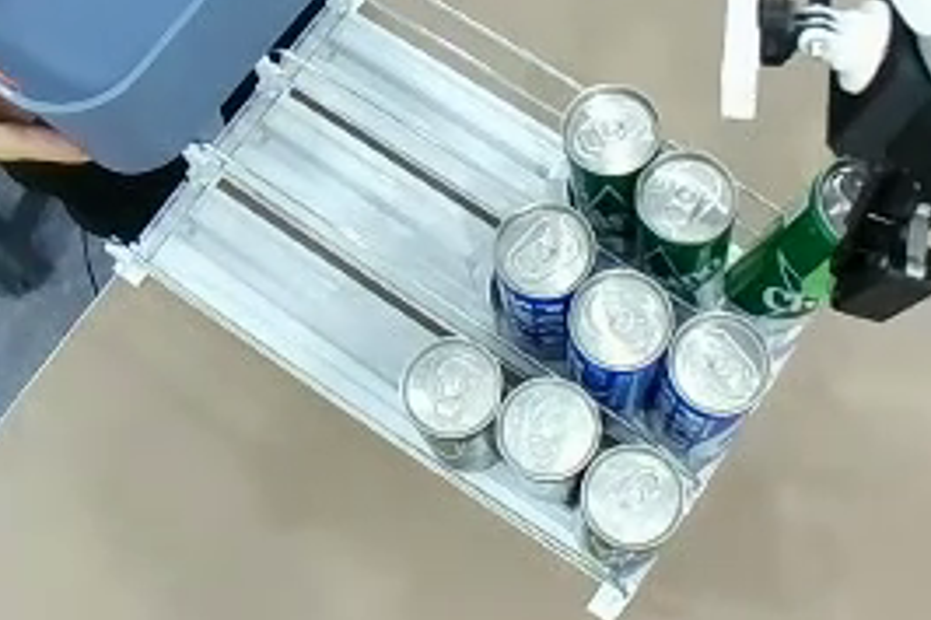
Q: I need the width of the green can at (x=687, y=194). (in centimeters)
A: Something like 4.8 cm.
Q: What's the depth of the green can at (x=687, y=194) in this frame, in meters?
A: Maybe 0.625 m.
